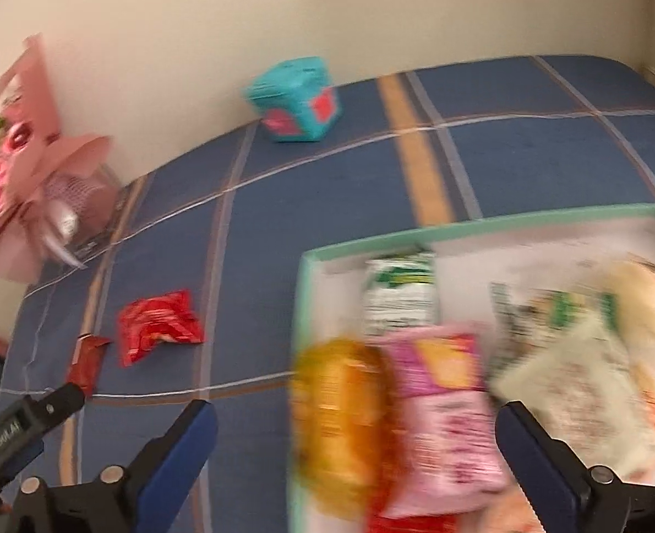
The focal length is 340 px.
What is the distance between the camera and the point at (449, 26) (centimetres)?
Close to 36.4cm.
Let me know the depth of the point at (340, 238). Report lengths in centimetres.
Approximately 28.4cm.
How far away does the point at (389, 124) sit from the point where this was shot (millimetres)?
It's roughly 352mm from the lens.
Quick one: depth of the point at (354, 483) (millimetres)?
Maybe 140mm.
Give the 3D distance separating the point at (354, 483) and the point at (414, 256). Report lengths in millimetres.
I get 146mm.
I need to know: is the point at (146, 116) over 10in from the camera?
Yes.
